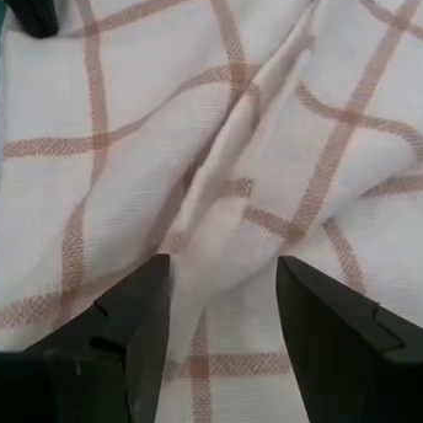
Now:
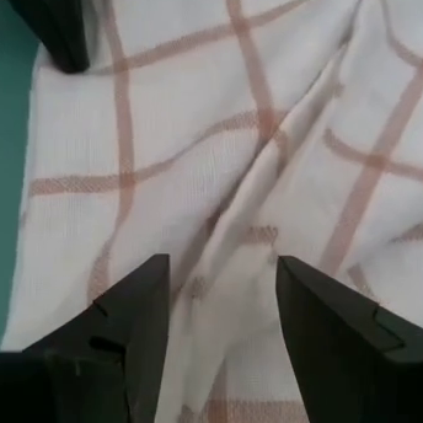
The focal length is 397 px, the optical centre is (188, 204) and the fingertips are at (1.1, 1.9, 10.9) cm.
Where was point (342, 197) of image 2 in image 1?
[316, 152]
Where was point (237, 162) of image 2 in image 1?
[211, 117]
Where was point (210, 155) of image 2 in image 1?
[184, 111]
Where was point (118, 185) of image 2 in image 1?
[92, 146]
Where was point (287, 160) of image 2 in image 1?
[261, 114]
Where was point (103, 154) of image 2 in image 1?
[76, 116]
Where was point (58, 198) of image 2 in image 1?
[31, 160]
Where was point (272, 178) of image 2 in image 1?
[247, 132]
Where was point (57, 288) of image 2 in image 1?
[32, 248]
